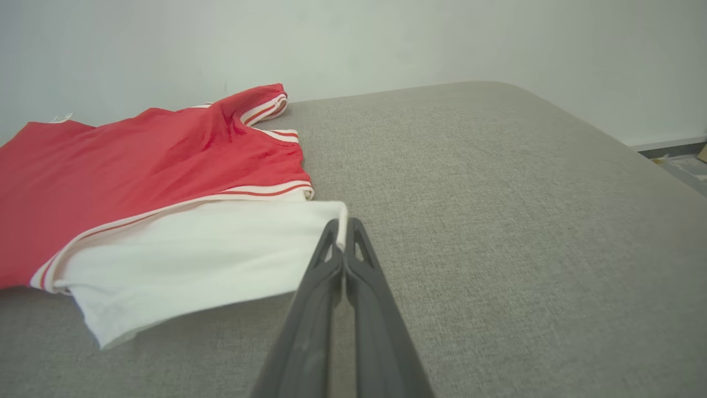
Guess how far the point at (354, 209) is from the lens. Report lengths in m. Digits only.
0.188
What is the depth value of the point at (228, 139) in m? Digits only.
0.272
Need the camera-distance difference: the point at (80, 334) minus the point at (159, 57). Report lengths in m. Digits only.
-0.325
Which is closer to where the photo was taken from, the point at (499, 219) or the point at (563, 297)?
point at (563, 297)
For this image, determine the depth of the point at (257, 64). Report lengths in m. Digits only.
0.489
